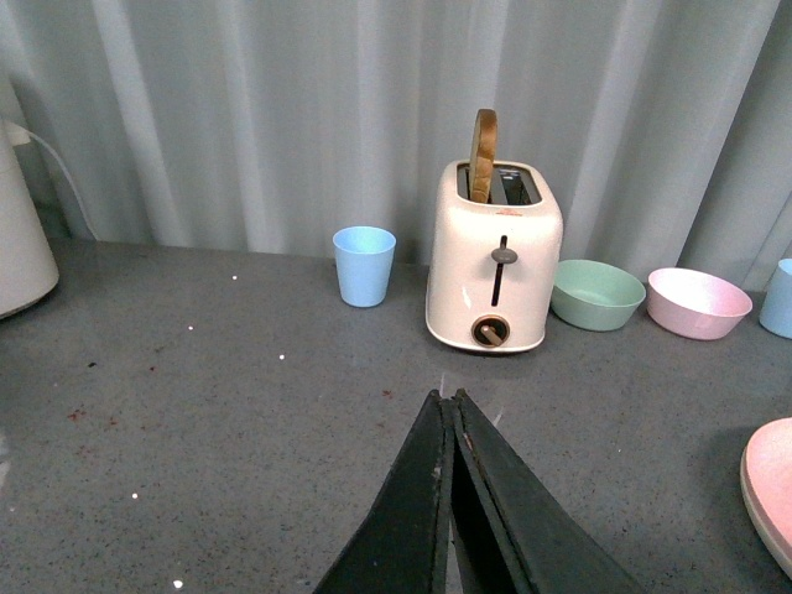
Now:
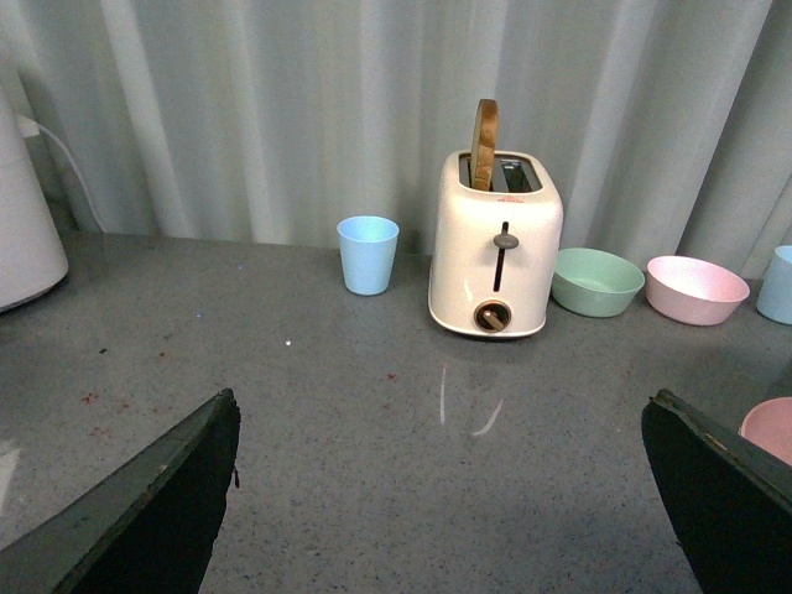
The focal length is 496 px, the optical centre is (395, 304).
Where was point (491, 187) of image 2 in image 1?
[490, 199]
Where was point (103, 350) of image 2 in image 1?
[92, 364]
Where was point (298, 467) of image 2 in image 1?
[289, 489]
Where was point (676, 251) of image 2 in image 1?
[677, 263]
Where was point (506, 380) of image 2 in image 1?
[504, 397]
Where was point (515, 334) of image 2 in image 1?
[514, 349]
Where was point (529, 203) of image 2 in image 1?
[528, 216]
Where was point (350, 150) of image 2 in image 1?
[347, 159]
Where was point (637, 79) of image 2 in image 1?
[638, 90]
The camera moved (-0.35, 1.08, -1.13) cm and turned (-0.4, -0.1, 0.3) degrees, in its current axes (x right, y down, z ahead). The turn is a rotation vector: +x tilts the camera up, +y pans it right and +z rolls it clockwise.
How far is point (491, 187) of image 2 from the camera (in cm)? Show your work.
Match in image 1: (490, 199)
Lens distortion: small
Without the rotation = (490, 199) rotated by (0.4, 0.1, -0.3) degrees = (490, 195)
Parallax in y = 195 - 187 = 8 px, too small to triangulate
Estimated depth ≈ 54.8 cm
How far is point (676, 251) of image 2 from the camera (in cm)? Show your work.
Match in image 1: (677, 263)
Lens distortion: small
Without the rotation = (677, 263) rotated by (0.4, 0.1, -0.3) degrees = (678, 258)
Parallax in y = 258 - 251 = 7 px, too small to triangulate
Estimated depth ≈ 75.3 cm
